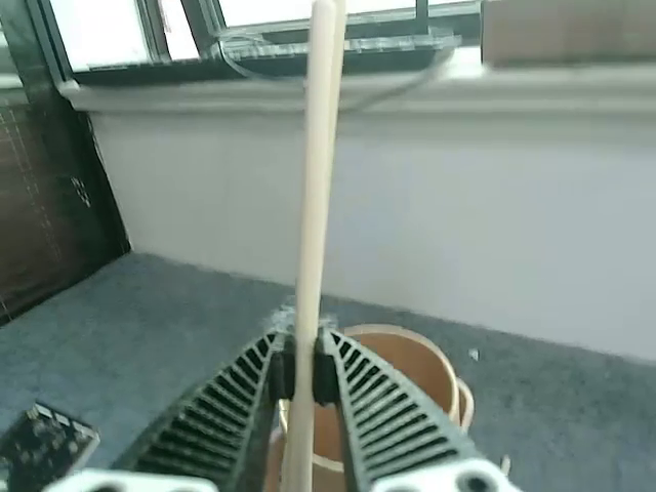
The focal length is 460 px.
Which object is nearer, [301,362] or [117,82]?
[301,362]

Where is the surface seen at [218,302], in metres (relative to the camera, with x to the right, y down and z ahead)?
(-0.158, 0.073, 0.599)

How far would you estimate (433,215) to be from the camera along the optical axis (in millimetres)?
476

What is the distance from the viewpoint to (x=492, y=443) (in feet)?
1.21

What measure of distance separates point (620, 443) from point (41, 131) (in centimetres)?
74.4

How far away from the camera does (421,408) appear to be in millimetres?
93

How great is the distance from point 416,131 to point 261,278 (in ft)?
1.01

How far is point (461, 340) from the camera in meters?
0.48

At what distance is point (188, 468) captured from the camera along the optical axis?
0.258ft

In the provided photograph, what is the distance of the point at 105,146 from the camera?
675 mm

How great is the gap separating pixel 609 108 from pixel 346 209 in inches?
10.53

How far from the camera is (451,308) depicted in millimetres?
513

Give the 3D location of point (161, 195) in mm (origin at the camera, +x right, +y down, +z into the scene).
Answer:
(-256, -73, 663)

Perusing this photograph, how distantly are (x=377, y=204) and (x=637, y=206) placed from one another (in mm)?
237

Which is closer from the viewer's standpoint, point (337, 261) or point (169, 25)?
point (337, 261)

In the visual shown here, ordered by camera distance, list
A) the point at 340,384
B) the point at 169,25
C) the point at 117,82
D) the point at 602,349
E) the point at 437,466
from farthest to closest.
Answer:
the point at 169,25, the point at 117,82, the point at 602,349, the point at 340,384, the point at 437,466

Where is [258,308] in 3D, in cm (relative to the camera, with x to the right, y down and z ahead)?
(-10.2, 7.7, 57.7)

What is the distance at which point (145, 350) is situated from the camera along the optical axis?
52.5 centimetres

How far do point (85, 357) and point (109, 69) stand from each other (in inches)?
13.71

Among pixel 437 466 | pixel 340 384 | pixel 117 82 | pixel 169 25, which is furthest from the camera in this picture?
pixel 169 25

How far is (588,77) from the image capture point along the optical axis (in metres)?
0.35

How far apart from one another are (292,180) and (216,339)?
0.20m

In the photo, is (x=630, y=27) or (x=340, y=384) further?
(x=630, y=27)
